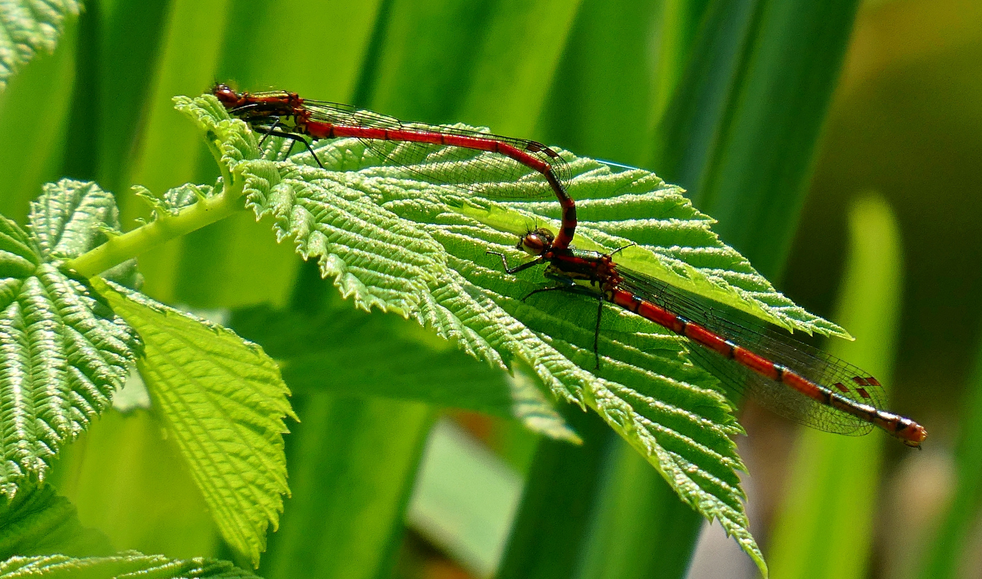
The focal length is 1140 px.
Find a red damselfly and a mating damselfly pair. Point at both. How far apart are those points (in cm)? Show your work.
Red damselfly: pixel (729, 343), depth: about 9.2 cm
Mating damselfly pair: pixel (595, 271), depth: about 8.1 cm
Gap in the image plane: about 1.3 cm
Depth gap = 9.2 - 8.1 = 1.1 cm
Total distance = sqrt(gap in the image plane^2 + depth gap^2) = sqrt(1.3^2 + 1.1^2) = 1.7 cm
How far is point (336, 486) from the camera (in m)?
0.092
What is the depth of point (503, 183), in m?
0.074
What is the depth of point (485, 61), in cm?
9.0
